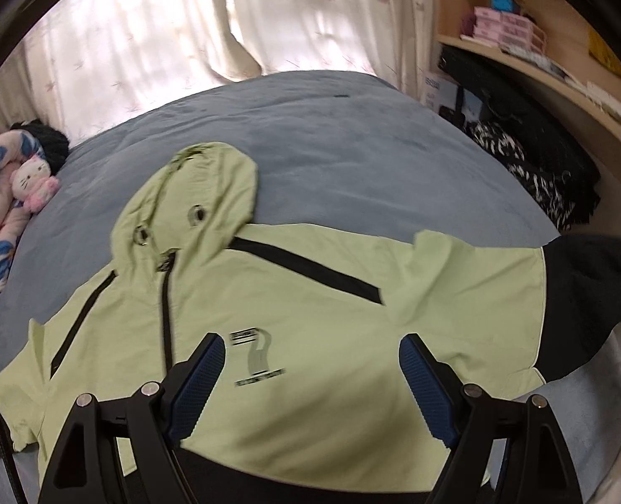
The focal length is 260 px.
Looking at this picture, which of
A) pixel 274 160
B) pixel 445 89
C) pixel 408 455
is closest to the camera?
pixel 408 455

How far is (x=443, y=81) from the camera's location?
2.727ft

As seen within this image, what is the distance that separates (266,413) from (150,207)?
37.0cm

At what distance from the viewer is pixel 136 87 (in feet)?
2.473

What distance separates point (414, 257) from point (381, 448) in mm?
219

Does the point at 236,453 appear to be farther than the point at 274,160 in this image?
No

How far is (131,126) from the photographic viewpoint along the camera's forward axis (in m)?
0.732

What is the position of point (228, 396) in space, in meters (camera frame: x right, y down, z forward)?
(-0.083, 0.145, 0.222)

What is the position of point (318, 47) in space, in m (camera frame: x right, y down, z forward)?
(0.035, -0.898, 0.867)

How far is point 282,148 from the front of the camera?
48.7 centimetres

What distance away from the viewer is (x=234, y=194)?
1.239 ft

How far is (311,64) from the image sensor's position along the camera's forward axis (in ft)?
3.031

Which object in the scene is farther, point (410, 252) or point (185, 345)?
point (410, 252)

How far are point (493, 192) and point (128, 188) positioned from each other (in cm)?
74.8

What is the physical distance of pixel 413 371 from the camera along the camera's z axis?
0.089 meters

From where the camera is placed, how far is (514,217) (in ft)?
1.150

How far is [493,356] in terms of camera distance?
8.03 inches

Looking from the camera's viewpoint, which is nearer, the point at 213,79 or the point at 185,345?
the point at 185,345

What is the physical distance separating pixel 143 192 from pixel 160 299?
9.62 inches

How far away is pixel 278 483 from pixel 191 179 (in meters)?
0.447

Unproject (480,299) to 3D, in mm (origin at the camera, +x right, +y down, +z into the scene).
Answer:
(211, 55, 266)

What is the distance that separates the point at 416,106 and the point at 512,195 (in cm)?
39.9

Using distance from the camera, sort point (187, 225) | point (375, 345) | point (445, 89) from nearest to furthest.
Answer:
1. point (375, 345)
2. point (187, 225)
3. point (445, 89)
